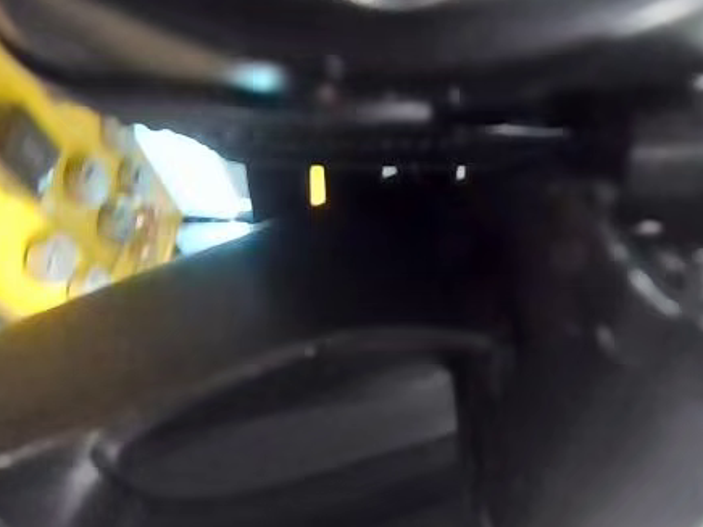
**What's the distance from my viewpoint to the spot at pixel [28, 23]? Tell me briefly.**
The camera is 50 mm from the spot at pixel [28, 23].

**Distance from camera: which is greater, the spot at pixel [518, 479] or the spot at pixel [286, 435]? Tell me briefly.**
The spot at pixel [286, 435] lies farther out.

**farther from camera: the spot at pixel [440, 149] or the spot at pixel [370, 195]? Tell me briefly.**
It's the spot at pixel [370, 195].

**Based on this photo, what's the distance between the spot at pixel [370, 195] and the spot at pixel [213, 384]? Tell me briefly.**
My estimate is 37 mm.

